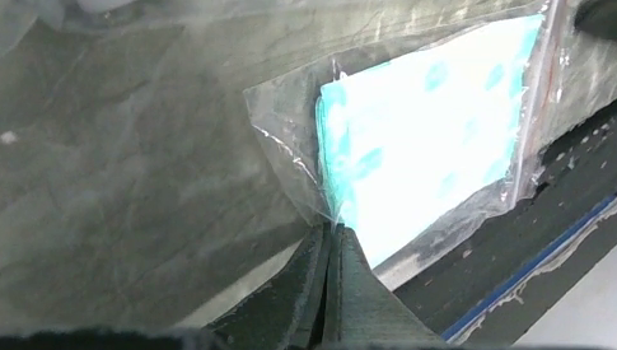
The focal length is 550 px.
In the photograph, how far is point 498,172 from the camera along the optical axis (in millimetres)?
208

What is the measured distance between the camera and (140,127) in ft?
0.372

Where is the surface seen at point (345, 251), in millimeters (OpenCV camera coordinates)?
(8, 16, 118)

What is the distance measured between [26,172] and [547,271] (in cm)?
25.7

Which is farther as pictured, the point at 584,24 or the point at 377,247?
the point at 584,24

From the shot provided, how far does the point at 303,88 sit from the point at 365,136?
0.026m

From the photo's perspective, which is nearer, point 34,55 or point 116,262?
point 34,55

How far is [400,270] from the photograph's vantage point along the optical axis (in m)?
0.194

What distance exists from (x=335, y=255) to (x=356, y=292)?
0.071 feet

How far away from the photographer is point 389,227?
17.7 centimetres

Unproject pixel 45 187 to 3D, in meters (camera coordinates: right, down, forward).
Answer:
(-0.049, 0.002, 0.107)

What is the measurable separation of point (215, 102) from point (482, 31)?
0.296 ft

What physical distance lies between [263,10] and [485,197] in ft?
0.423

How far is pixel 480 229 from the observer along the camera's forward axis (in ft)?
0.731

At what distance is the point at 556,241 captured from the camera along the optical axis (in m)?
0.284

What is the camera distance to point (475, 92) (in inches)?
6.89

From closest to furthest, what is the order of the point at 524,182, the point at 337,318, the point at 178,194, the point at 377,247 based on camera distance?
the point at 337,318, the point at 178,194, the point at 377,247, the point at 524,182

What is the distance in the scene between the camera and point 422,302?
0.713ft

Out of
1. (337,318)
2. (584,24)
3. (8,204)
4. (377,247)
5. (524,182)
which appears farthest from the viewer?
(524,182)

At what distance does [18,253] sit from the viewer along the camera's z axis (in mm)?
109

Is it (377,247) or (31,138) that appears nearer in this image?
(31,138)

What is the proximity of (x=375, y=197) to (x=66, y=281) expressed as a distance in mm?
86

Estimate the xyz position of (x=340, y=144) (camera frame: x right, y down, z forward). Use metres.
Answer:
(0.009, -0.008, 0.147)
